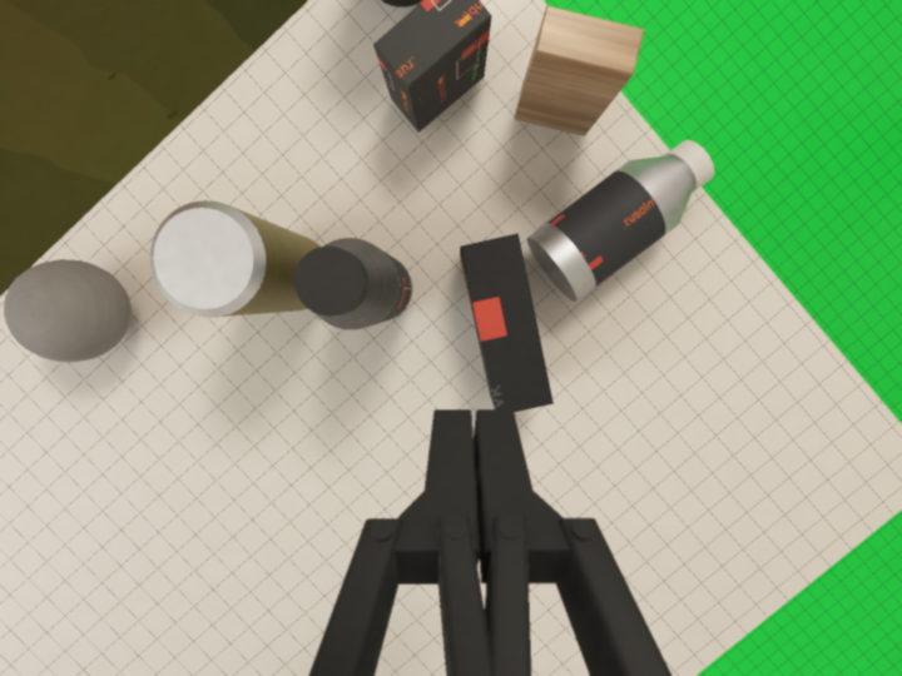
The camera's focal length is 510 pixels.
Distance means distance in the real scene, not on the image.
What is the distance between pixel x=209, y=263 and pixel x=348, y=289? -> 6.7cm
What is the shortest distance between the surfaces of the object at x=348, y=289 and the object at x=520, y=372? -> 3.7cm
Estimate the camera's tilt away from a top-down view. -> 4 degrees
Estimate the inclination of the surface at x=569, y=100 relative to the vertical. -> 0 degrees
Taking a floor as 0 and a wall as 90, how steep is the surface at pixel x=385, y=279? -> 70 degrees
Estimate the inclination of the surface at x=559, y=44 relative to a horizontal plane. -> 0 degrees
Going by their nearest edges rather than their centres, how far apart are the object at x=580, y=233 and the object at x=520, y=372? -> 1.0cm
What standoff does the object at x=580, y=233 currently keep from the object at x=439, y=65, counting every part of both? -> 10.4cm
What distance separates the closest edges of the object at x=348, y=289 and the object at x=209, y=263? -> 1.0cm
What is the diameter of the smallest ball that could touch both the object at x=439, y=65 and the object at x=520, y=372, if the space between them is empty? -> 8.8cm
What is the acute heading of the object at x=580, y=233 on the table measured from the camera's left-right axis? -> 37 degrees
